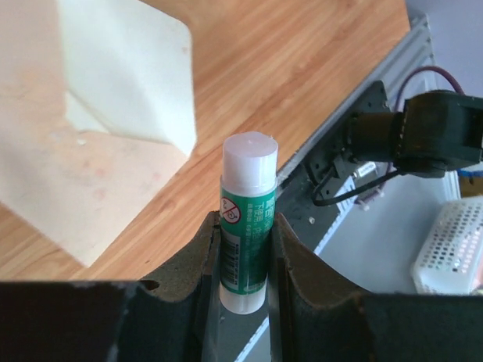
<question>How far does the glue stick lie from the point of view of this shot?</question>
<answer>0.10 m</answer>
